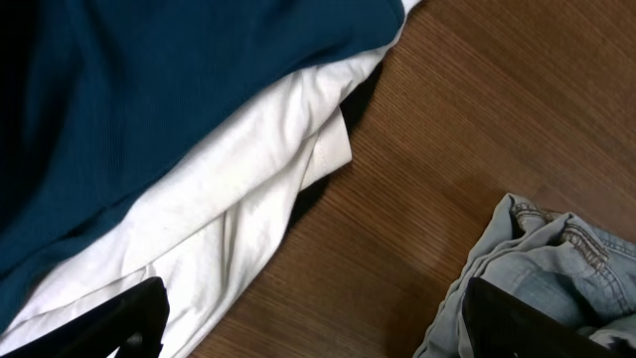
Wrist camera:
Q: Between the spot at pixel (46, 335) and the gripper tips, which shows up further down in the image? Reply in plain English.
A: In the image, the spot at pixel (46, 335) appears further down.
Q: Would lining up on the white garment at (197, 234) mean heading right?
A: No
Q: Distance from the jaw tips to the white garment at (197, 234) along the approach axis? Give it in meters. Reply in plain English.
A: Moving straight along its axis, the tool tip reaches the level of the white garment at (197, 234) after 0.066 m.
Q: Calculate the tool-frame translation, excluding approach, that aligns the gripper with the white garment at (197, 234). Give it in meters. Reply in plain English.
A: The alignment correction needed for the white garment at (197, 234) in the tool frame is 0.062 m left and 0.026 m down.
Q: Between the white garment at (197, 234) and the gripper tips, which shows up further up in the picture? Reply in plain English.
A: In the picture, the white garment at (197, 234) appears further up.
